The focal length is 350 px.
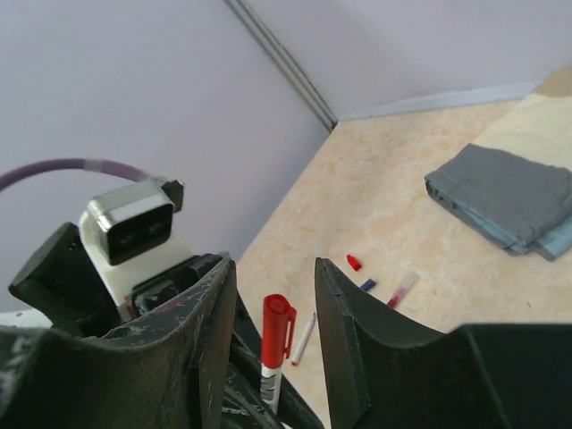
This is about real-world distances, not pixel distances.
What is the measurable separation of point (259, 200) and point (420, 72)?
473mm

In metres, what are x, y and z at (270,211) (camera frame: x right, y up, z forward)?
(-0.041, 0.016, 0.938)

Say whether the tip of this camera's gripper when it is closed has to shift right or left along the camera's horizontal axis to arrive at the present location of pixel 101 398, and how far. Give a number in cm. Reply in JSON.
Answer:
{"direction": "left", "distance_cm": 2.0}

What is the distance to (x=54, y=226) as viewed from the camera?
0.678m

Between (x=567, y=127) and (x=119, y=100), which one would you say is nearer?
(x=567, y=127)

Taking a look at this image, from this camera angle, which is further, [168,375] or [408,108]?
[408,108]

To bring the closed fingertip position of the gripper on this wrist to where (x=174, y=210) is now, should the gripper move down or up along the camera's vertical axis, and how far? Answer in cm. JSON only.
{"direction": "up", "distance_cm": 2.5}

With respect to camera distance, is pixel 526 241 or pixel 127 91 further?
pixel 127 91

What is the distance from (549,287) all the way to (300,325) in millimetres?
344

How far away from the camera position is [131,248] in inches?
8.23

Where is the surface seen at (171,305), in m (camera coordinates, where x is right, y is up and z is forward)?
(-0.031, -0.024, 0.095)

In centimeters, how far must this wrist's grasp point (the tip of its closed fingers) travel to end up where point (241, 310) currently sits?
8.5

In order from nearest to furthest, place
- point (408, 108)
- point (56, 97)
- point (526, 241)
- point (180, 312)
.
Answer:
point (180, 312) → point (526, 241) → point (56, 97) → point (408, 108)

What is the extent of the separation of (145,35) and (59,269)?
64.4 centimetres

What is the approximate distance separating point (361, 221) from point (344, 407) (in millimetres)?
573

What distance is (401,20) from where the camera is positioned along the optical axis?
62.1 cm

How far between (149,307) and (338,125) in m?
0.823

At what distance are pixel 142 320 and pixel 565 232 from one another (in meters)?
0.457

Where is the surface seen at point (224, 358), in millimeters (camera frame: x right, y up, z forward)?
(-20, -46, 114)

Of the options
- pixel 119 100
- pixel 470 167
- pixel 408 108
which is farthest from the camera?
pixel 408 108

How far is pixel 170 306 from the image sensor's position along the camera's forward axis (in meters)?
0.094

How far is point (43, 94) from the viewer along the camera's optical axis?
643 millimetres

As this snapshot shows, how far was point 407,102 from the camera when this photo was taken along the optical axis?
0.769 meters

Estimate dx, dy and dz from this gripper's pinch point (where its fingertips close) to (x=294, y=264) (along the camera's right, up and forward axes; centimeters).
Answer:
(2.0, -7.3, 53.5)

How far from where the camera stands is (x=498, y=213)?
17.08 inches

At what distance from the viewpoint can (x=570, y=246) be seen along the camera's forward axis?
1.259 feet

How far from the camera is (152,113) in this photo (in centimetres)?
74.8
